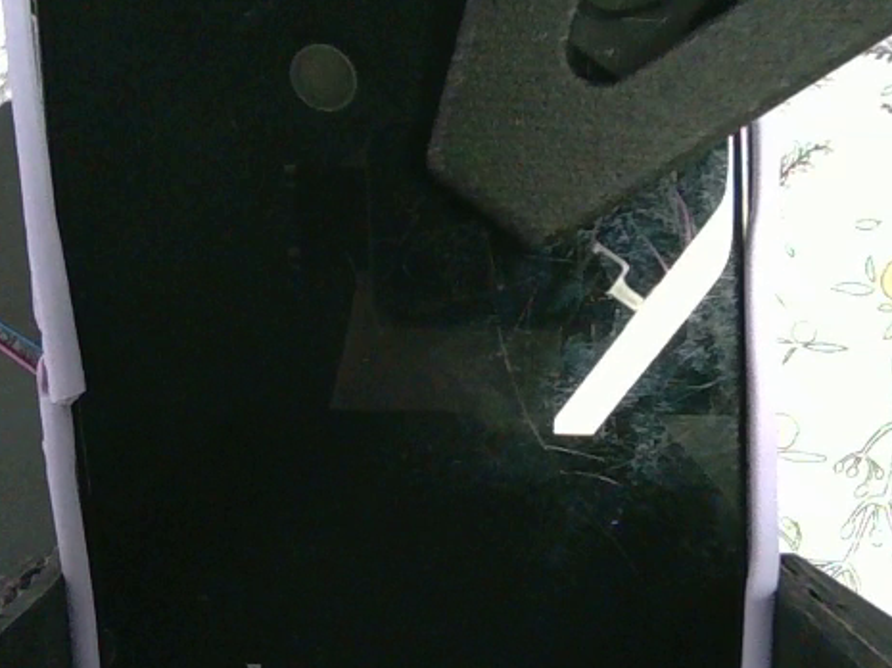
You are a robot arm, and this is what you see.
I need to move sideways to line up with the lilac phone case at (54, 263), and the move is 3.6 centimeters left.
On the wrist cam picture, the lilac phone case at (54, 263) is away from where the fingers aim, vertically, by 4.0 centimeters up.
